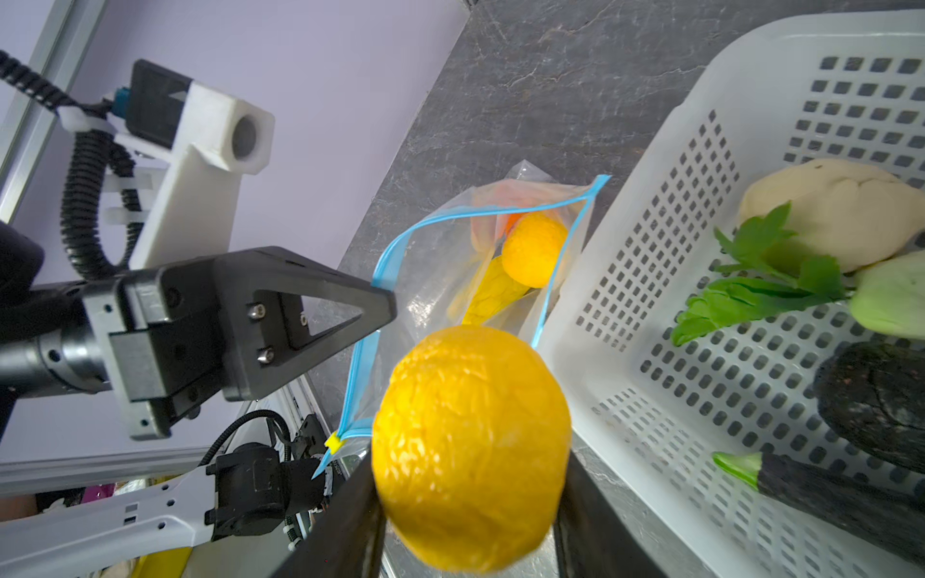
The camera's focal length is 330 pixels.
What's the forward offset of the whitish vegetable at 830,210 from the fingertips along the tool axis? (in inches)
4.6
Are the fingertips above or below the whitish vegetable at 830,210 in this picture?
below
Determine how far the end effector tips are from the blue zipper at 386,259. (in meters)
0.106
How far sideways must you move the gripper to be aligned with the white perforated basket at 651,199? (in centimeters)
12.5 right
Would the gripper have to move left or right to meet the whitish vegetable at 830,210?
right
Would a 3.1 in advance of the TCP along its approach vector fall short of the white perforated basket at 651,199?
yes
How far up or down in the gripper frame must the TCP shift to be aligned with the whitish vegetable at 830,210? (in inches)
1.4 up
